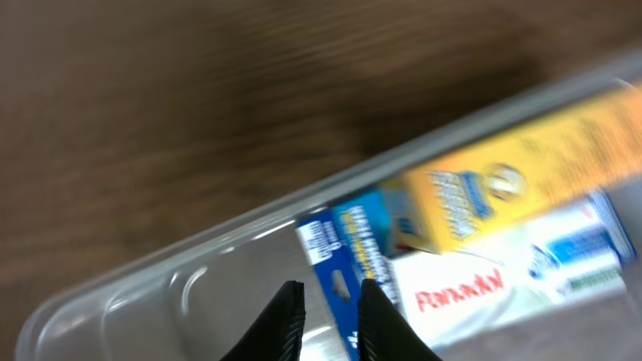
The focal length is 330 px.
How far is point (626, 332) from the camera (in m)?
0.235
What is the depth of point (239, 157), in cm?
22.5
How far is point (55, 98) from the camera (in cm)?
21.9
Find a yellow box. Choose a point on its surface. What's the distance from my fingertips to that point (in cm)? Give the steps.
Where the fingertips would meet: pixel (320, 296), depth ~ 9.5 cm
Yellow box: pixel (567, 154), depth ~ 15.0 cm
Ahead = object depth - fingertip depth = 15.0 - 9.5 = 5.5 cm
Right of the fingertips ~ 11.4 cm
Down from the fingertips ~ -4.6 cm
Distance = sqrt(ahead**2 + right**2 + down**2) = sqrt(5.5**2 + 11.4**2 + (-4.6)**2) = 13.5 cm
